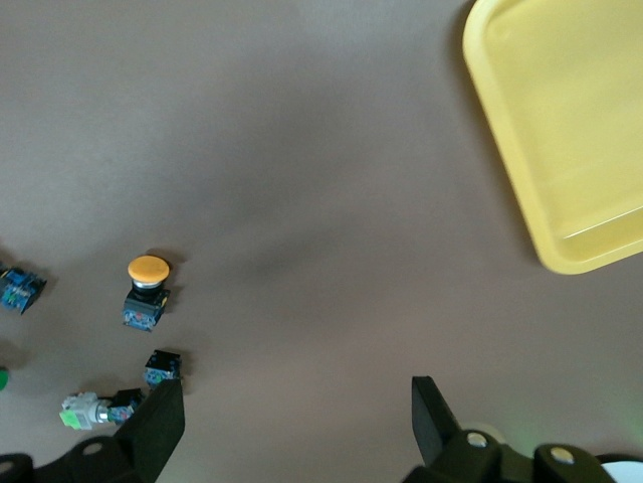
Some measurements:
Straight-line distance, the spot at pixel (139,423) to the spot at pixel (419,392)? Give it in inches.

It's about 3.6 inches.

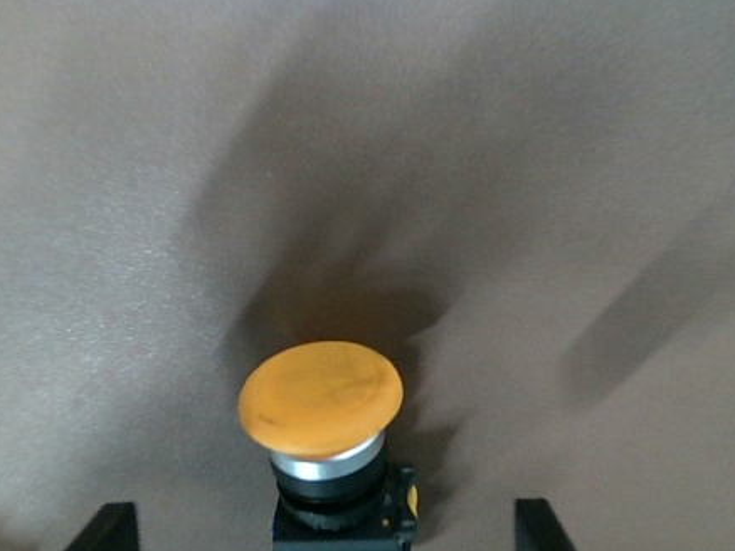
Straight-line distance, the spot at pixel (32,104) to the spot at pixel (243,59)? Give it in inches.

It's about 2.0 inches.

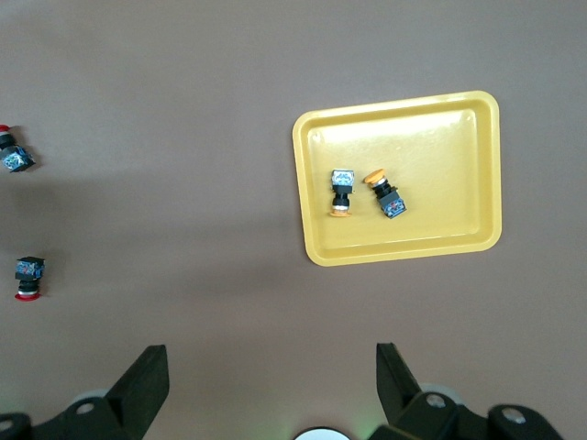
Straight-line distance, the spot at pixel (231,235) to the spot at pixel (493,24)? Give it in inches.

It's about 22.1 inches.

